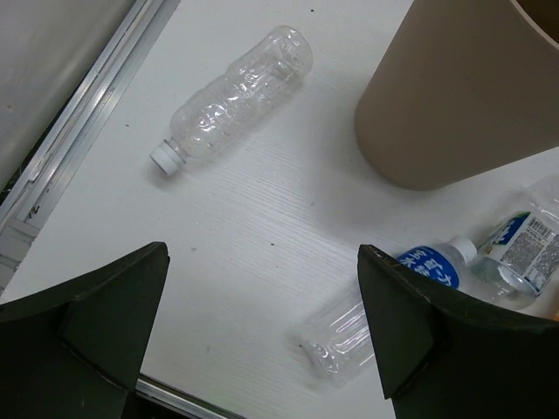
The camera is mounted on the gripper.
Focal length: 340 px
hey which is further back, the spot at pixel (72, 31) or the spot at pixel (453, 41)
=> The spot at pixel (72, 31) is the more distant one.
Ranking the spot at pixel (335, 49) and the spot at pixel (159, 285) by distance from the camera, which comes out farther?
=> Probably the spot at pixel (335, 49).
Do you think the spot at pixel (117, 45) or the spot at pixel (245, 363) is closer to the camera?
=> That's the spot at pixel (245, 363).
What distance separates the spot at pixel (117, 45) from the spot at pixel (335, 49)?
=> That's roughly 11.0 inches.
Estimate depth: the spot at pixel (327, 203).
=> About 15.7 inches.
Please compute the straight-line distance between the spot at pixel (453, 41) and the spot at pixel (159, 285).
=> Just about 8.9 inches.
